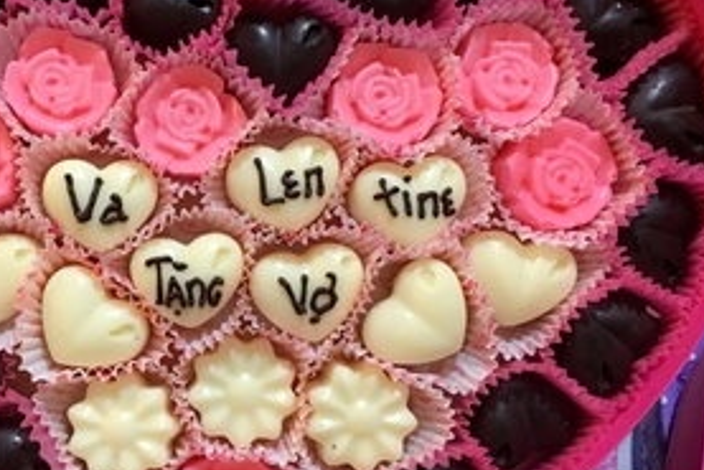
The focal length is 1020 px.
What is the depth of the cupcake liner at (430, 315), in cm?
23.4
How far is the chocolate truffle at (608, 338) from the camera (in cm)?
24.8
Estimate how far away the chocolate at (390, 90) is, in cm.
25.5
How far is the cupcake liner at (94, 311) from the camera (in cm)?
23.4
